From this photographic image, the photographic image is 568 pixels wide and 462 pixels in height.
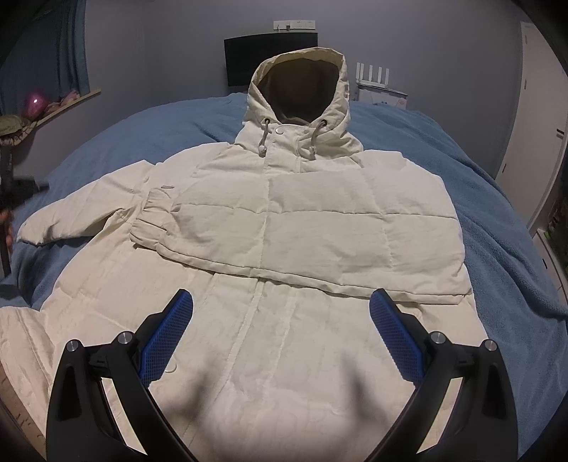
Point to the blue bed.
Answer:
(504,227)

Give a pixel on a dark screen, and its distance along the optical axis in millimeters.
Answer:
(241, 62), 1343 millimeters

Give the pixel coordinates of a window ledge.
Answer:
(67, 103)

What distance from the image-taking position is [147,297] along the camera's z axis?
0.646 feet

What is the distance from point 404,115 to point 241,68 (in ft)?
4.595

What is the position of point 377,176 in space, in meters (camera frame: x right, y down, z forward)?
(0.140, -0.082, 0.298)

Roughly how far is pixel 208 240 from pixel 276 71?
43.0cm

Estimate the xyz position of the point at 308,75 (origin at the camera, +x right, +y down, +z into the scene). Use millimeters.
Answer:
(62, -379, 433)

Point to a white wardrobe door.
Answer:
(533,142)

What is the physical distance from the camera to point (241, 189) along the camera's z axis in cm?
30.4

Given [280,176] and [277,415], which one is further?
[280,176]

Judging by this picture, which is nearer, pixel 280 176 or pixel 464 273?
pixel 464 273

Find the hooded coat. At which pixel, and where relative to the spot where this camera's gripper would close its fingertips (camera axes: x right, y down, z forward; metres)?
(284, 220), offset (0.001, -0.049, 0.131)

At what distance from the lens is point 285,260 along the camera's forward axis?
8.93 inches

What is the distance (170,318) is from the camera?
82 mm

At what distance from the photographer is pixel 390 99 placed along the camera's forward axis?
1251 mm

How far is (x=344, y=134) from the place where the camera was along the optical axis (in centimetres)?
36.9

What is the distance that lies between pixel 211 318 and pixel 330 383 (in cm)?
12.0

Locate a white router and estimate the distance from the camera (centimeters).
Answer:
[373, 84], 126.7 centimeters

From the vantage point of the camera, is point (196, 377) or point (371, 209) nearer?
point (196, 377)

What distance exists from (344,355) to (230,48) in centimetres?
196.4

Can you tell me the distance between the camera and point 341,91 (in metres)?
0.343

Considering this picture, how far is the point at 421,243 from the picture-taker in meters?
0.223
